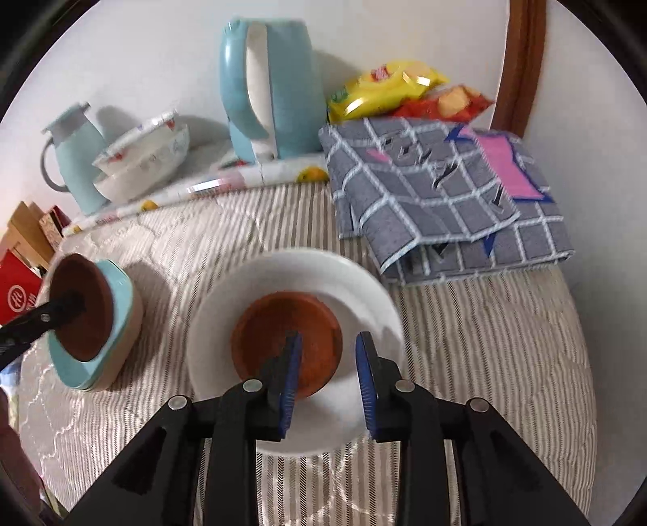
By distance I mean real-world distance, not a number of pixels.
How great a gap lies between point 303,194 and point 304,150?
7.3 centimetres

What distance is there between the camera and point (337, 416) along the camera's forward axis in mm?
119

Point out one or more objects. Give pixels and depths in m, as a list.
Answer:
- white plate [364,291]: 0.145 m

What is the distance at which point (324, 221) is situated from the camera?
25.0 cm

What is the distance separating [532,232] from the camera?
192 millimetres

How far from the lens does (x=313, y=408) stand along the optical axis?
0.433 feet

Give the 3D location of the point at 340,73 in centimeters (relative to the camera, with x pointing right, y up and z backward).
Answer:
(1.9, 33.7, -31.3)

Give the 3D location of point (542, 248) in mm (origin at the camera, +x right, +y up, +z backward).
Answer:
(219, 28, -184)

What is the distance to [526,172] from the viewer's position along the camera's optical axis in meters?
0.20

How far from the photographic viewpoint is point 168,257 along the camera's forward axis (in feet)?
0.80

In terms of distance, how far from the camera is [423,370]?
16.4 centimetres

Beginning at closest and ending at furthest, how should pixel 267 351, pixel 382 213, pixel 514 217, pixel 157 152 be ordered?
pixel 267 351 < pixel 382 213 < pixel 514 217 < pixel 157 152

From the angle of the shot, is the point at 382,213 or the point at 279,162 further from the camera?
the point at 279,162

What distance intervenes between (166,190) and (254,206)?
14.9 centimetres

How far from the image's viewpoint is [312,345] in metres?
0.14

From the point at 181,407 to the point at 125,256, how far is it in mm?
304

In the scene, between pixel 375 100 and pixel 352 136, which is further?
pixel 375 100

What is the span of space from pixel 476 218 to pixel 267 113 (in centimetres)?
25.3
